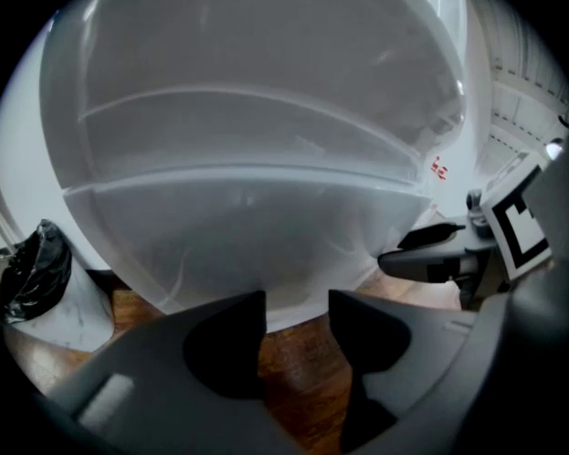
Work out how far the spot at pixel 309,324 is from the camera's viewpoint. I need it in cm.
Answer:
31.5
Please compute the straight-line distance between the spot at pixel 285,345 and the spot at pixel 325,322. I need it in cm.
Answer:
12.4
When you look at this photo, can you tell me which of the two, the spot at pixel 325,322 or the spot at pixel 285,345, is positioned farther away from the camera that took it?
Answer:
spot at pixel 325,322
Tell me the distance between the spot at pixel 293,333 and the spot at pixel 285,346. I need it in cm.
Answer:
3.7
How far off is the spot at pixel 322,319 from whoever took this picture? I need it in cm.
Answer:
33.0
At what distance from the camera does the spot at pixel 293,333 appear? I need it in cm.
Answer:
29.4
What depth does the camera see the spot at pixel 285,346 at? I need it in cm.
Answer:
27.1
